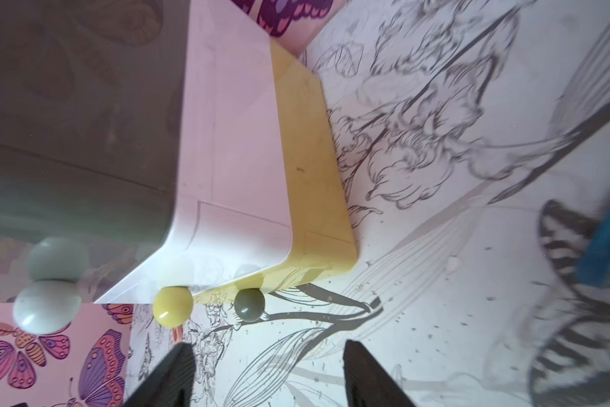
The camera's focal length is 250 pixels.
Relative to the jaws, the side-to-side position of the grey knob near (249, 303) is 1.8 cm left.
I need to move sideways to line up with the yellow knob near (172, 311), and the move is 7.0 cm left.
The approach depth from the fingertips to the grey knob near (249, 303) is about 10.1 cm.
Along where the gripper points, the separation between its tips and the yellow knob near (172, 311) is 6.8 cm.
